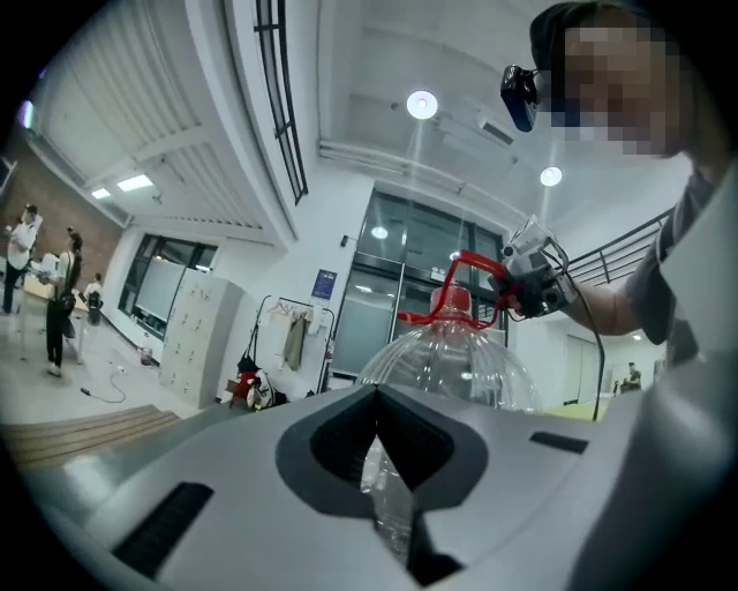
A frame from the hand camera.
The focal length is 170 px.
Q1. i need the depth for the spot at pixel (330, 191)
(a) 6.55m
(b) 3.13m
A1. (b) 3.13m

Q2. What is the depth value of the spot at pixel (318, 335)?
(a) 2.43m
(b) 1.31m
A2. (a) 2.43m

Q3. Checking: how far is the spot at pixel (404, 180) from my camera right now?
(a) 8.66m
(b) 2.22m
(c) 3.49m
(d) 5.50m
A3. (c) 3.49m

Q4. Can you tell how far the spot at pixel (407, 161) is from the camera?
(a) 2.09m
(b) 3.02m
A4. (b) 3.02m

